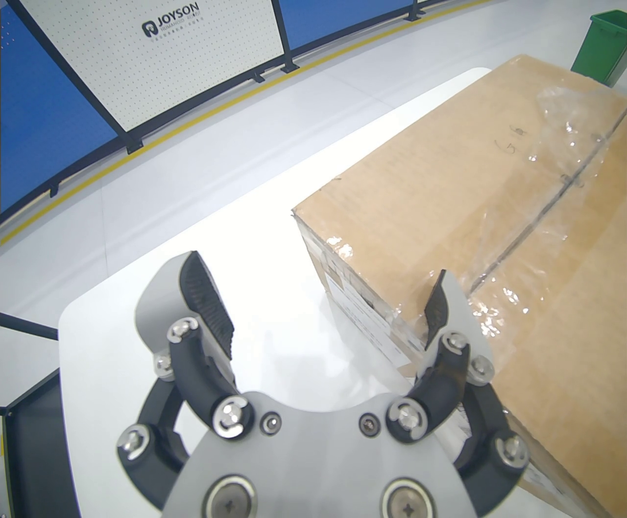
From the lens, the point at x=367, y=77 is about 176.3 cm away.
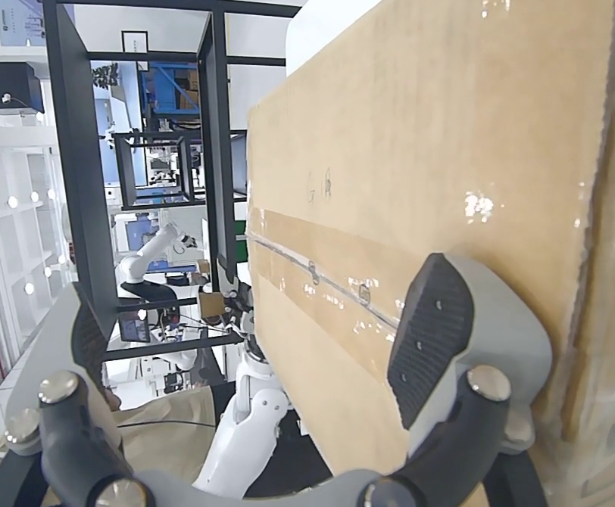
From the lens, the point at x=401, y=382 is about 9.5 cm away.
